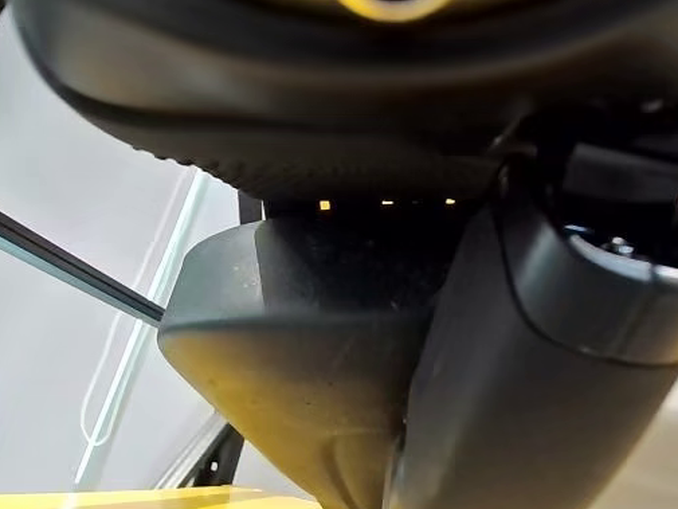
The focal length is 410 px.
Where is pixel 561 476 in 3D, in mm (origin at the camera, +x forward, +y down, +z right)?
(57, 34, 34)

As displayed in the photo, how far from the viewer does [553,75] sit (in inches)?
1.89

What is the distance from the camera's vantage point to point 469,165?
0.062 m

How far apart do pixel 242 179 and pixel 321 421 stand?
0.186ft

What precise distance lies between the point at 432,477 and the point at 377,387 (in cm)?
2.1

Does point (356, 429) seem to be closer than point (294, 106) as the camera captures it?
No

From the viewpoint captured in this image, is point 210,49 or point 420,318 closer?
point 210,49

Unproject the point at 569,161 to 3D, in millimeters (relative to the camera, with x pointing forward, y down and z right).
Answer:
(53, -13, 31)

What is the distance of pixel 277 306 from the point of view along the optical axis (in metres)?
0.085

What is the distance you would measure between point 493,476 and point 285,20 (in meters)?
0.070

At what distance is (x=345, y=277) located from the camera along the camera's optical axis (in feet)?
0.271

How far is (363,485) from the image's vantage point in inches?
4.16

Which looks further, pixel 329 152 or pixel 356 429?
pixel 356 429

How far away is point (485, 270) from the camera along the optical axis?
0.190ft

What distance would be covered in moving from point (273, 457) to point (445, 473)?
5.5 cm

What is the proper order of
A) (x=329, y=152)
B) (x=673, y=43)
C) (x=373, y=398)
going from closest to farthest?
1. (x=673, y=43)
2. (x=329, y=152)
3. (x=373, y=398)

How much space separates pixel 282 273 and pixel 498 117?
5.3 cm

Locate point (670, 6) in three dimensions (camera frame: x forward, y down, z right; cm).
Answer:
(3.8, -2.5, 3.3)

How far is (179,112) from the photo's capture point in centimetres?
6.2

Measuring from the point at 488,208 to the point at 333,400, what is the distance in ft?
0.181

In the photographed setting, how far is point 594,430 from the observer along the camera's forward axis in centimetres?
5.2

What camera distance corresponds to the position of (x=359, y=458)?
3.91 inches

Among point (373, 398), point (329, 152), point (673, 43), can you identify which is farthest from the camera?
point (373, 398)
